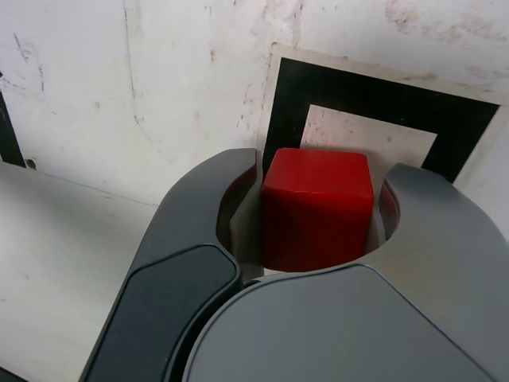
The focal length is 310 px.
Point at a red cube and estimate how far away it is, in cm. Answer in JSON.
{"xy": [316, 192], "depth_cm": 10.8}
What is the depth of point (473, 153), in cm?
14.3
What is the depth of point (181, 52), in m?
0.150
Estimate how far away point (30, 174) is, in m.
0.223
